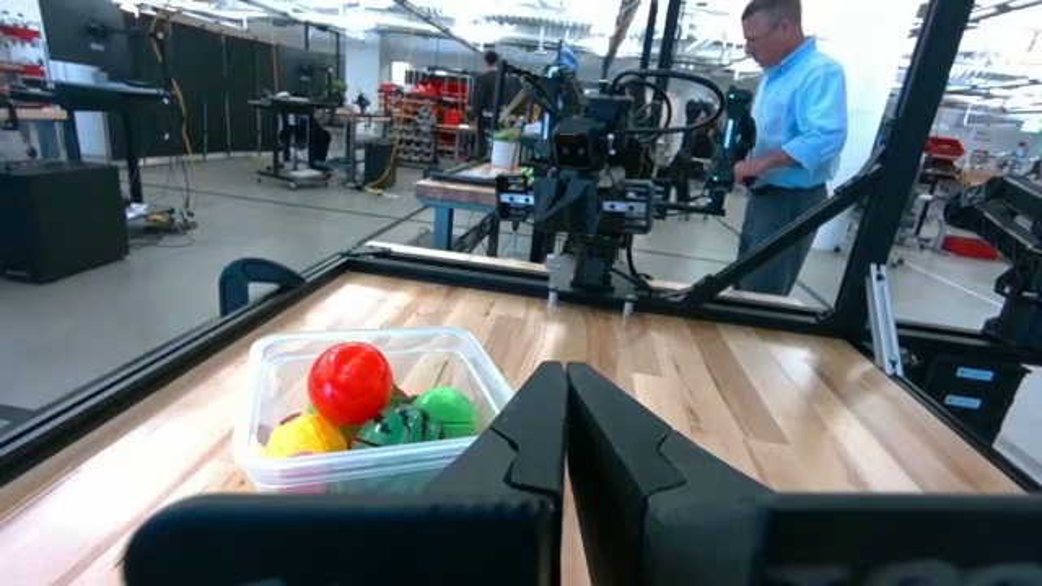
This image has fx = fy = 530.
<question>With the gripper opened to 0.1 meters, will the small red tomato fit between the fingers?
[A] No
[B] Yes</question>
<answer>[B] Yes</answer>
